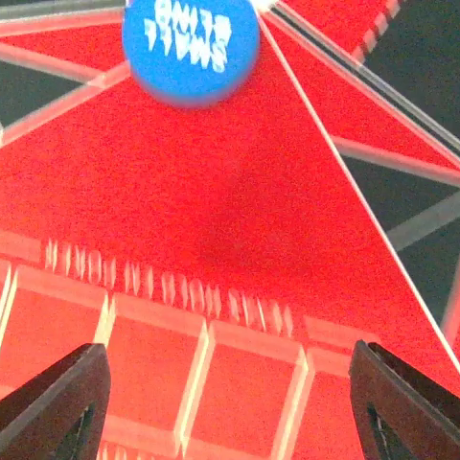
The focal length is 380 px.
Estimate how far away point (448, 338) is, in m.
0.133
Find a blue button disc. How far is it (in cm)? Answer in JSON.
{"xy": [192, 50], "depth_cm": 13.0}
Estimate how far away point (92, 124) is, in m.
0.133
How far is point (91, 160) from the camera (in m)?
0.133
